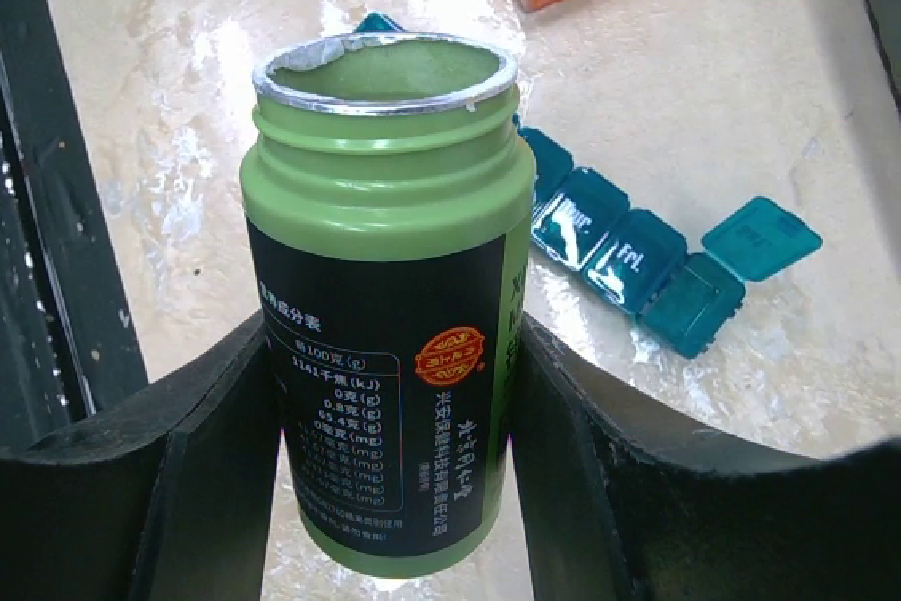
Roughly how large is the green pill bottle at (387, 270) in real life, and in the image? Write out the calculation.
Actual size ≈ 10.3 cm
Opposite edges: (387, 34), (387, 576)
Apparent size = 576 - 34 = 542 px
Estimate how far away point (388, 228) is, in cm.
8.9
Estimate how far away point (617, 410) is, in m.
0.09
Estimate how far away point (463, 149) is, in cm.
9.0
